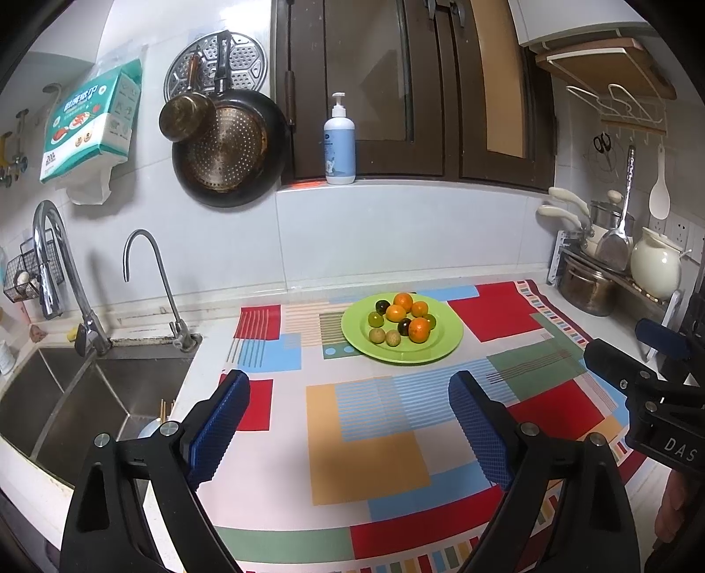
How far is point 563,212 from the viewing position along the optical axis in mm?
488

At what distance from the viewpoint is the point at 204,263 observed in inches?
19.77

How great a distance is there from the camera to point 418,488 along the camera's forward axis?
0.23 m

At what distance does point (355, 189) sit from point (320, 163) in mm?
105

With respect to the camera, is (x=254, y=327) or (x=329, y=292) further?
(x=329, y=292)

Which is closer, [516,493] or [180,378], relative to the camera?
[516,493]

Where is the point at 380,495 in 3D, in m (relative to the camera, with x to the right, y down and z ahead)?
(0.033, 0.202, 0.225)

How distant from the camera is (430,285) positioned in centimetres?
58.6

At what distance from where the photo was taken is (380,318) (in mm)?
483

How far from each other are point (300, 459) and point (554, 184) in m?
0.91

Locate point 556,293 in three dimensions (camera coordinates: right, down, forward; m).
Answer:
(0.571, -0.015, 0.588)

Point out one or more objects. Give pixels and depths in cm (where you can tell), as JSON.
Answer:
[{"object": "green plate", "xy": [445, 340], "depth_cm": 43.4}, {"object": "steel sink", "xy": [79, 397]}, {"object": "pump bottle", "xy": [339, 146], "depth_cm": 44.3}, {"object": "patchwork cloth", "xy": [366, 459], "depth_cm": 26.7}, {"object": "cream jar", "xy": [654, 265]}]

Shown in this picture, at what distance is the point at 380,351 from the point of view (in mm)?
414

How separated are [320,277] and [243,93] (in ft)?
1.30

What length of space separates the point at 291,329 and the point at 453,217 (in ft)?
1.33

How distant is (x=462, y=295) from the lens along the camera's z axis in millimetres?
576

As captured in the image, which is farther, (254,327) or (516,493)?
(254,327)

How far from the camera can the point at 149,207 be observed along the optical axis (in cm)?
42.1
